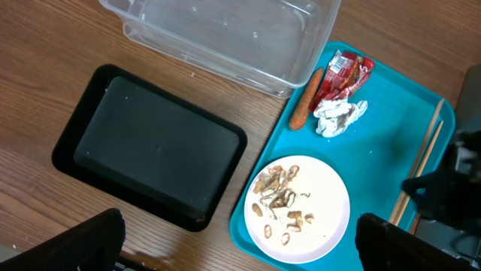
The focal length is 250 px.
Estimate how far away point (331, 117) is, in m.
0.414
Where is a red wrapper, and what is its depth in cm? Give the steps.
Location: (349, 68)
Endpoints: (324, 77), (355, 91)
Size in the image = sqrt((355 - 324)^2 + (91 - 77)^2) = 34 px
Physical size: about 5.9 cm
Depth = focal length * physical size / size in the image = 250 * 5.9 / 34 = 43.4 cm
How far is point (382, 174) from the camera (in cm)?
45.5
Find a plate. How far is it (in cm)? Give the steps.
Location: (318, 181)
Endpoints: (244, 209), (349, 209)
Size in the image = 349 - 244 = 105 px
Physical size: about 18.5 cm
Depth = focal length * physical size / size in the image = 250 * 18.5 / 105 = 44.0 cm
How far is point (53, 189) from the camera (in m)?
0.408
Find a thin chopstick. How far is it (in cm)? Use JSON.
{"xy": [430, 131], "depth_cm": 46.4}
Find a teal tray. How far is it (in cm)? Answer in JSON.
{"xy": [370, 153], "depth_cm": 45.4}
